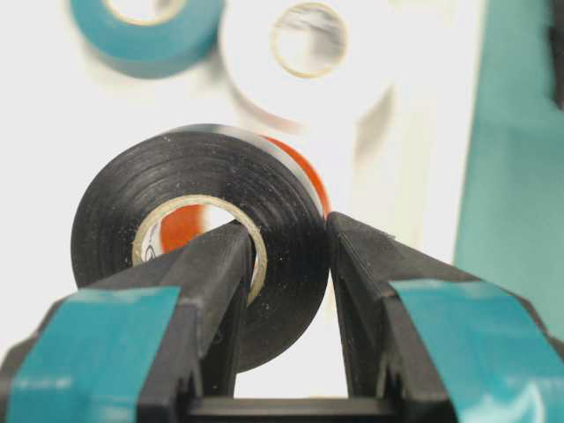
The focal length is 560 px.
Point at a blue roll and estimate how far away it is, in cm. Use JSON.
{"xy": [157, 48], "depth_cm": 24.2}
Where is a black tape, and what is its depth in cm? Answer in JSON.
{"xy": [263, 185], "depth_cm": 13.7}
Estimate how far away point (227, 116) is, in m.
0.256
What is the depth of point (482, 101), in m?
0.255
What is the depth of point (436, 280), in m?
0.104
